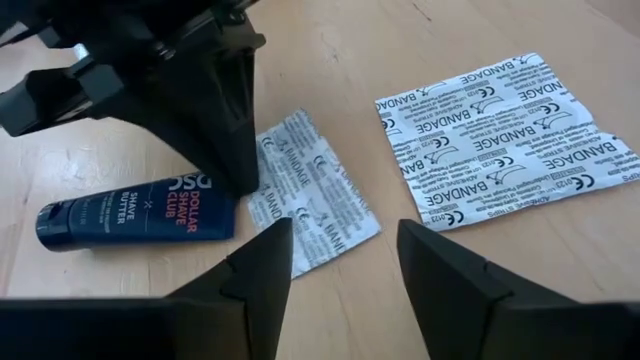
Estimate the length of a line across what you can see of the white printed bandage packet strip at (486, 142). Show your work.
Actual size ~ 9.0 cm
Endpoints: (400, 166), (590, 114)
Size in the image = sqrt((590 - 400)**2 + (166 - 114)**2) = 197 px
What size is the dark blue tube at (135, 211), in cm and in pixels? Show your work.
Actual size ~ 10.4 cm
Endpoints: (37, 218), (235, 204)
Size in the image = sqrt((235 - 37)**2 + (218 - 204)**2) = 198 px
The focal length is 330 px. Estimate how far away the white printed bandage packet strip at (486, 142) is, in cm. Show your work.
Depth = focal length * actual size / size in the image = 330 * 9.0 / 197 = 15.1 cm
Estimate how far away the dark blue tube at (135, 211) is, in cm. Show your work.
Depth = focal length * actual size / size in the image = 330 * 10.4 / 198 = 17.3 cm
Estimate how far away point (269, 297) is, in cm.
7.4
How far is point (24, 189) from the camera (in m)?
0.24
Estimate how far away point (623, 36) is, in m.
0.17
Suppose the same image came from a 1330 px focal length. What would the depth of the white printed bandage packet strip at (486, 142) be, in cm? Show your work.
Depth = focal length * actual size / size in the image = 1330 * 9.0 / 197 = 60.8 cm
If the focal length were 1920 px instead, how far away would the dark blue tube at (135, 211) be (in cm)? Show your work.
Depth = focal length * actual size / size in the image = 1920 * 10.4 / 198 = 100.8 cm
